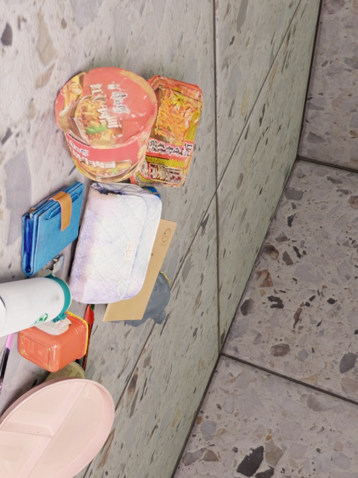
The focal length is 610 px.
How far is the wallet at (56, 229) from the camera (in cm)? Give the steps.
Edge pixels: (83, 183), (26, 276)
Real size ≈ 15.8 cm
Apparent size = √((83 − 26)² + (276 − 183)²) = 109 px
Depth = focal length × real size / apparent size = 610 × 15.8 / 109 = 88.4 cm
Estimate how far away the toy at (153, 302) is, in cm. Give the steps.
Edge pixels: (163, 273), (127, 325)
Real size ≈ 13.7 cm
Apparent size = √((163 − 127)² + (325 − 273)²) = 63 px
Depth = focal length × real size / apparent size = 610 × 13.7 / 63 = 132.7 cm
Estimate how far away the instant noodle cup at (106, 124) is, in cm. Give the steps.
Edge pixels: (106, 66), (106, 182)
Real size ≈ 16.2 cm
Apparent size = 182 − 66 = 116 px
Depth = focal length × real size / apparent size = 610 × 16.2 / 116 = 85.2 cm
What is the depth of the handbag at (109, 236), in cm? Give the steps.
Edge pixels: (130, 184), (101, 303)
Real size ≈ 20.1 cm
Apparent size = √((130 − 101)² + (303 − 184)²) = 122 px
Depth = focal length × real size / apparent size = 610 × 20.1 / 122 = 100.5 cm
